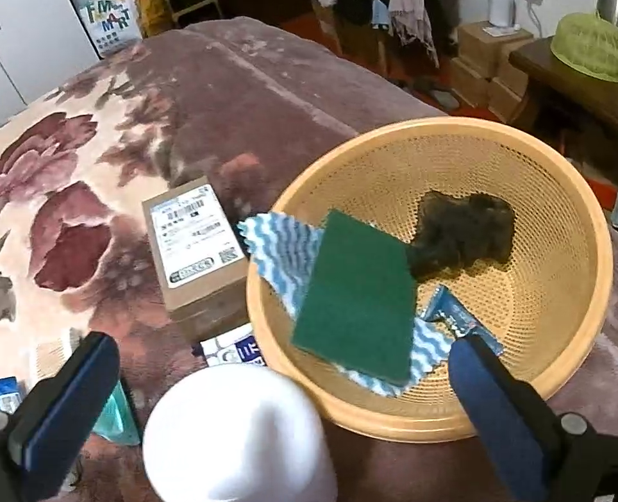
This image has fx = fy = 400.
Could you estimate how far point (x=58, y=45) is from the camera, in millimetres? Approx. 1249 millimetres
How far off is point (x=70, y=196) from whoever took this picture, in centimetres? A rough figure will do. Approx. 57 centimetres
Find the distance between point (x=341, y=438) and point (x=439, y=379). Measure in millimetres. Approx. 93 millimetres
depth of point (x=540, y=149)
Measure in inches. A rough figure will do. Approx. 11 inches
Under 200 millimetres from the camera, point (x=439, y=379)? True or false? False
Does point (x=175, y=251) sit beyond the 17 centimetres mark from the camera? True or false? True
